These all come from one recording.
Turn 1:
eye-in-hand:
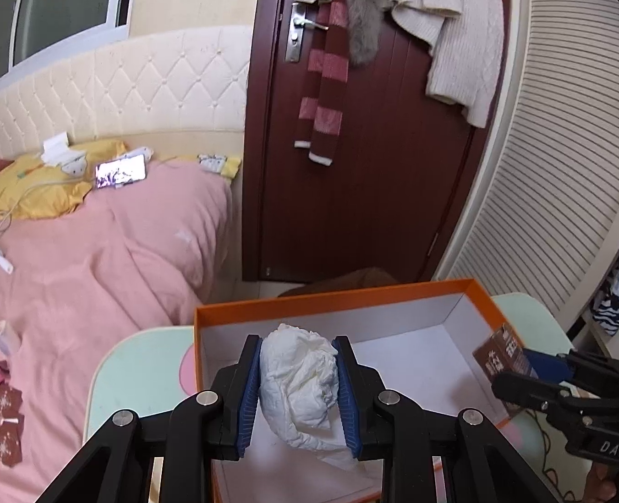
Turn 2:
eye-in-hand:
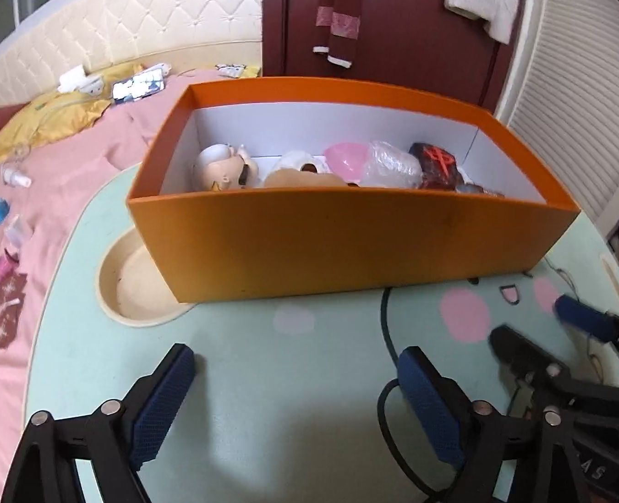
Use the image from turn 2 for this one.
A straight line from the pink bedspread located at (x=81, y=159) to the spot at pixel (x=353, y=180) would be 53 cm long.
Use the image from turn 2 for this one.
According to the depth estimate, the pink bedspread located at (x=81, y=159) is 40 cm from the camera.
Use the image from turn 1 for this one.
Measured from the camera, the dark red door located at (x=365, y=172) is 88 cm away.
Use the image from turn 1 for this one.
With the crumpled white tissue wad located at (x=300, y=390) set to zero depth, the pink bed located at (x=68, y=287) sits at 24 cm.
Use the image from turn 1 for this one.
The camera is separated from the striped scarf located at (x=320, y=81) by 66 cm.
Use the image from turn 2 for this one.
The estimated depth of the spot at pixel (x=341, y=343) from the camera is 12 cm.
